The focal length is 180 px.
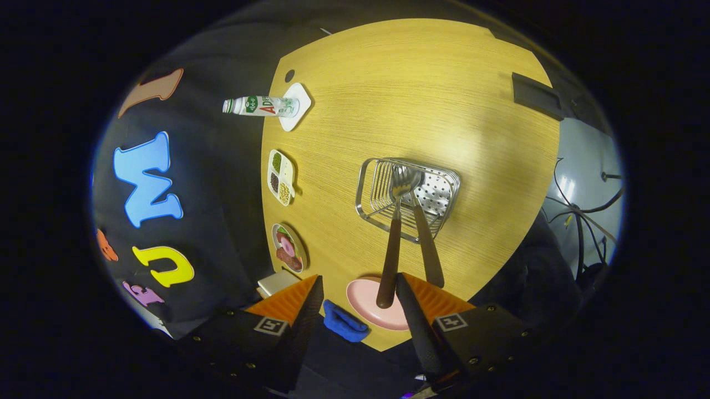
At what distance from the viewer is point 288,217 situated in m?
0.579

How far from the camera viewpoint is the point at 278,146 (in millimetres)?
530

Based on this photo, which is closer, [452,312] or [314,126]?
[452,312]

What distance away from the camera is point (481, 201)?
0.193 meters

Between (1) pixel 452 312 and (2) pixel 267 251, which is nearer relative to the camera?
(1) pixel 452 312

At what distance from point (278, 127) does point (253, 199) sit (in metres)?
0.386

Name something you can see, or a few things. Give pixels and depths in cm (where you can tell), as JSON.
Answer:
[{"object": "wooden table", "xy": [421, 95], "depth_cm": 20.2}, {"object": "wire cutlery holder", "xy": [370, 190]}, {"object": "spoon", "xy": [430, 249]}, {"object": "fork", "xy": [391, 249]}, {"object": "bottle", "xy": [262, 105], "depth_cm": 33.5}, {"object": "blue cloth", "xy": [343, 323], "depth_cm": 43.2}]

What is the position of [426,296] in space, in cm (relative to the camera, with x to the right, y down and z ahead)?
(4.2, 6.6, 9.7)

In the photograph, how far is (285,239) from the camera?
0.553 metres

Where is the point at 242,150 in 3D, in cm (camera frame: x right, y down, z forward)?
(-45.9, -25.3, 57.3)

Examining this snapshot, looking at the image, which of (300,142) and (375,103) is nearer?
(375,103)

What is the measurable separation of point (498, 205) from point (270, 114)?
532mm

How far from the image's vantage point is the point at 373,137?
0.281m

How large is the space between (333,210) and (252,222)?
1.860 feet

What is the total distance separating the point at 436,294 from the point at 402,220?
7.44 inches

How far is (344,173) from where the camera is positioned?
34.7 cm

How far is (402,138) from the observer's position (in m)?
0.246

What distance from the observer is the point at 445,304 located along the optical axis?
0.276ft
